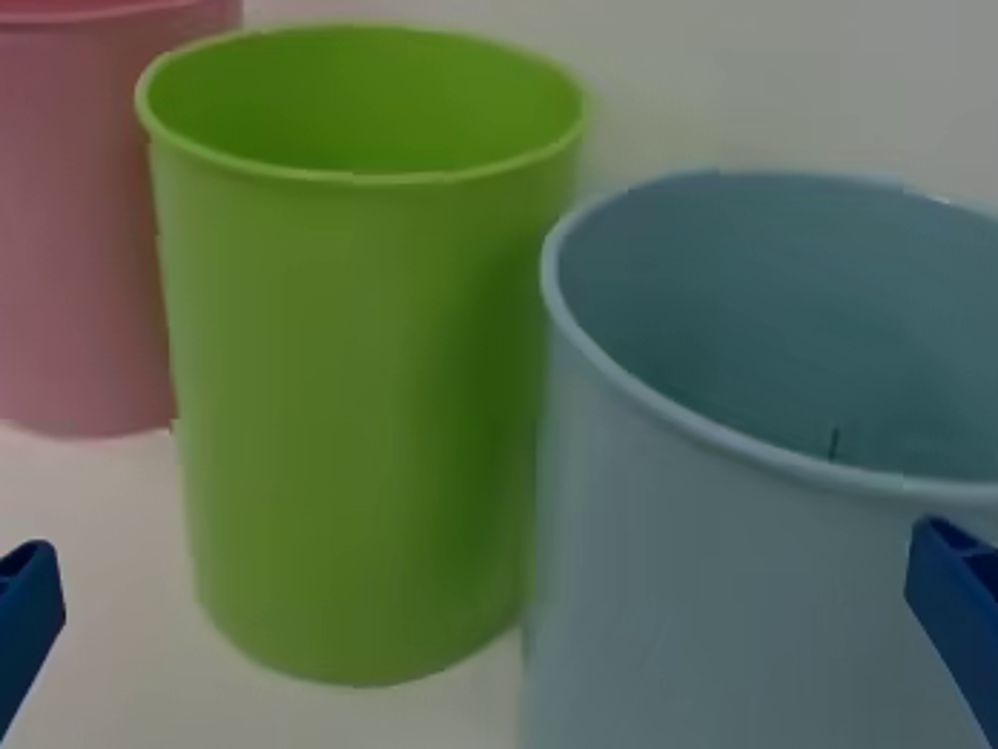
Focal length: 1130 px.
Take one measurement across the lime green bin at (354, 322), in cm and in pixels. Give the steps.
Physical span ≈ 26.8 cm
Opposite edges: (361, 27), (361, 681)
Apparent span = 681 - 27 = 654 px
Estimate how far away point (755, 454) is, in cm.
23.3
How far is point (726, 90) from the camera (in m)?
0.462
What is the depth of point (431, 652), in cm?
44.8
